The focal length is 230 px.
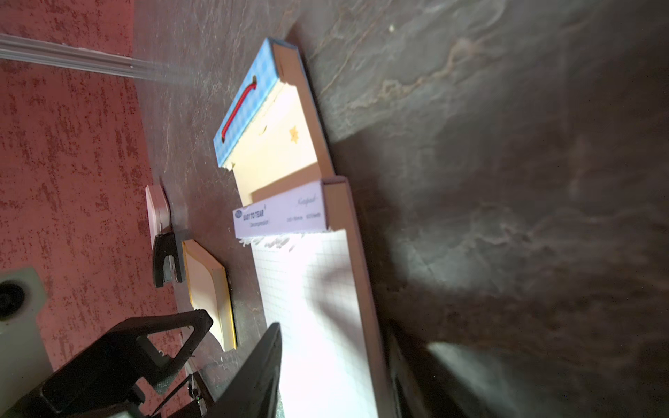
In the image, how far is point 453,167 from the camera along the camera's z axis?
0.228ft

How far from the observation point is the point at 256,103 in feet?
0.37

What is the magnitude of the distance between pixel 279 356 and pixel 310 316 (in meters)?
0.02

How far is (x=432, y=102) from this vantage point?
71 mm

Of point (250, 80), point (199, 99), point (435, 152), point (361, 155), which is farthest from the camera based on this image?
point (199, 99)

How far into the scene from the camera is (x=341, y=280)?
90mm

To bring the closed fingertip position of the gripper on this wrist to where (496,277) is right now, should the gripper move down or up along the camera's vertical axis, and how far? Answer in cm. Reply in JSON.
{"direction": "up", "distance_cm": 3.2}

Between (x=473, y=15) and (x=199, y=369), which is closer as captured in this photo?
(x=473, y=15)

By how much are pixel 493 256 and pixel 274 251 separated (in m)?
0.10

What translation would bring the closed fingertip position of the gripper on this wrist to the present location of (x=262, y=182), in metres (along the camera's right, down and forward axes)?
(-0.040, -0.063, 0.043)

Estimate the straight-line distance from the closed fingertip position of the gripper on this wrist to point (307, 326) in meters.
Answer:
0.02

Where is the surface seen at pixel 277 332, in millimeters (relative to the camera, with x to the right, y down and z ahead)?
(-20, 46, 89)

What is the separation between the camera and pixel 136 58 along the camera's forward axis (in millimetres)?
530

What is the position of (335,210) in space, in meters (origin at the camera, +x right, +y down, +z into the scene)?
(0.002, 0.002, 0.082)

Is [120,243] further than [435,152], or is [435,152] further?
[120,243]

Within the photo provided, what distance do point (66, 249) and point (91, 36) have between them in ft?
1.56

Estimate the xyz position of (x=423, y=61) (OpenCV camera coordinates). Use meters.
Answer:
(0.028, -0.041, 0.071)

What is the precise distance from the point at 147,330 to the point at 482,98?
0.869ft

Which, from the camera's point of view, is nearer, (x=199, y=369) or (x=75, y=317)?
(x=199, y=369)

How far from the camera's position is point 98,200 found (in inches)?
23.63

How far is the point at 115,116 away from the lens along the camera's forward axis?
2.095 feet

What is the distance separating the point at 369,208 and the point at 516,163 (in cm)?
4.9

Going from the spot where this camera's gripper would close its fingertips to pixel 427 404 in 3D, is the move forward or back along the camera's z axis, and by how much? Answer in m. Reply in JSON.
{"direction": "back", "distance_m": 0.037}

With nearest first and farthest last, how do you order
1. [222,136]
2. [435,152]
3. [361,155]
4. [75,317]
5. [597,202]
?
[597,202]
[435,152]
[361,155]
[222,136]
[75,317]

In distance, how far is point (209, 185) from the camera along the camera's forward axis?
10.07 inches

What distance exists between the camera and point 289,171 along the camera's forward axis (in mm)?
116
